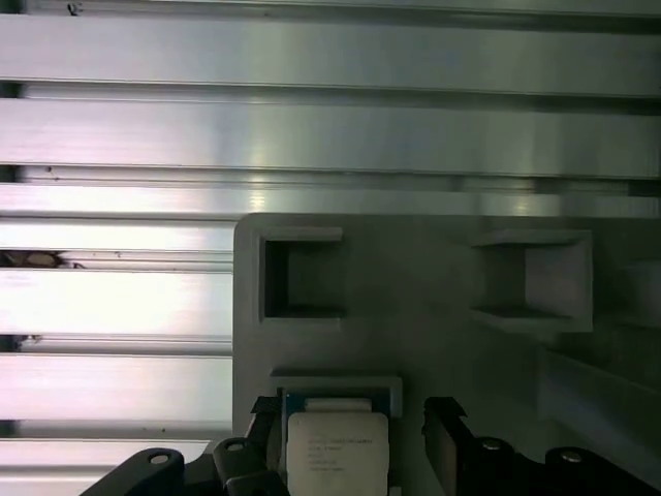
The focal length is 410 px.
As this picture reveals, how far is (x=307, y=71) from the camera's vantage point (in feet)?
0.634

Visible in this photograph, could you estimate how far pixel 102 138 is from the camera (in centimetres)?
19.1

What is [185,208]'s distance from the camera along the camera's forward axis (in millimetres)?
192

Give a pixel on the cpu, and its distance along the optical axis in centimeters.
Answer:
[337,444], 17.2 centimeters

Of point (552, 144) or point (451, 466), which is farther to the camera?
point (552, 144)

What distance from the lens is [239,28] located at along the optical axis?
0.192m

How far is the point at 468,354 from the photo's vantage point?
0.189 m

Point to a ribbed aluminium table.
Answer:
[331, 135]

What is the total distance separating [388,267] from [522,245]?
57 mm

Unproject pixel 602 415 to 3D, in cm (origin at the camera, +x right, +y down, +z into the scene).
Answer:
(10.1, 6.0, 14.9)

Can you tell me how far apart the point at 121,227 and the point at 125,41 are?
0.088m

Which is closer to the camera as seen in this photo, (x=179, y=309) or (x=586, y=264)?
(x=586, y=264)

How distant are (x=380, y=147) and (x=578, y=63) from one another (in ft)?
0.346

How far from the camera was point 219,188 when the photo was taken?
0.193 m

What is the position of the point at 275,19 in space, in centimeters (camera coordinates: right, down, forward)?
(-2.6, -11.2, 19.3)

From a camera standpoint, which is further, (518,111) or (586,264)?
(518,111)

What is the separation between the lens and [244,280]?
0.187m

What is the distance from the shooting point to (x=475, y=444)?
10.9cm

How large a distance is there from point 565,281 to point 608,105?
10.2 cm
